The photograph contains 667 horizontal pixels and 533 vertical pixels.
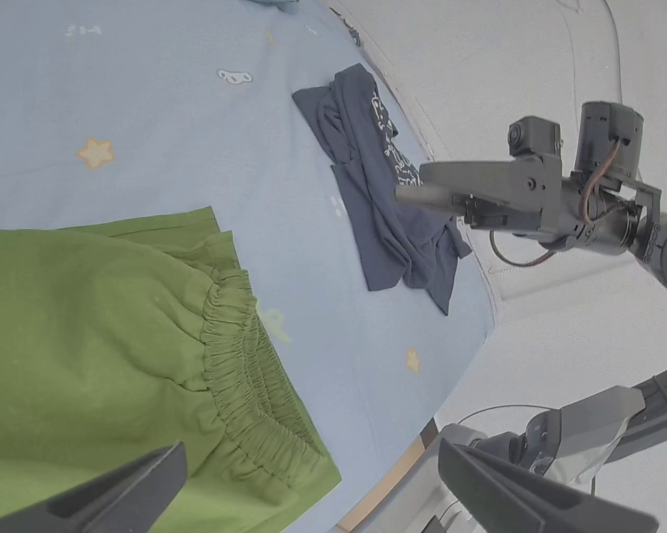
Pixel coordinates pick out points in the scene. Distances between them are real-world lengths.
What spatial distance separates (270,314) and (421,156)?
61.0 cm

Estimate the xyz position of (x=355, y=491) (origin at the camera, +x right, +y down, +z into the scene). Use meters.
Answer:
(0.028, 0.239, 0.235)

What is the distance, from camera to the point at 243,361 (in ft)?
0.63

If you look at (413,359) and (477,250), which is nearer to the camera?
(413,359)

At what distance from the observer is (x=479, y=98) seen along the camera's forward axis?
62.3cm

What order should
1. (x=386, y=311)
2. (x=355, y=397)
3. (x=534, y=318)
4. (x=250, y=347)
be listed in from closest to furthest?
(x=250, y=347) → (x=355, y=397) → (x=386, y=311) → (x=534, y=318)

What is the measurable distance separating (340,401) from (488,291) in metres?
0.55

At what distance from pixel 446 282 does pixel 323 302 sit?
1.001ft

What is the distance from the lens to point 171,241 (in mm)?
208

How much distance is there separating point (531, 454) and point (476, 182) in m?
0.32

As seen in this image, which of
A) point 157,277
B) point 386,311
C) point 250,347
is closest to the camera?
point 157,277

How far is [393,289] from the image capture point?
39.7 cm

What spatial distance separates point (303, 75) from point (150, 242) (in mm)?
446

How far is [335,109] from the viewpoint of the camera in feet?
1.53

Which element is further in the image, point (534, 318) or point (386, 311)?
point (534, 318)

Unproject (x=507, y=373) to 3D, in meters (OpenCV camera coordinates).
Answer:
(0.510, 0.289, 0.683)

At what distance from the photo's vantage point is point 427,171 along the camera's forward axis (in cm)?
15.8

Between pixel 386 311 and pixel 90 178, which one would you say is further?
pixel 386 311

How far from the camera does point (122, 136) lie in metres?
0.22

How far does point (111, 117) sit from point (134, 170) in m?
0.08

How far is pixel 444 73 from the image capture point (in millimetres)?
665

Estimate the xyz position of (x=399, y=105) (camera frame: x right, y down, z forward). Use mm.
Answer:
(191, -468, 747)

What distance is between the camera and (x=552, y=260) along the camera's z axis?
58.2 cm
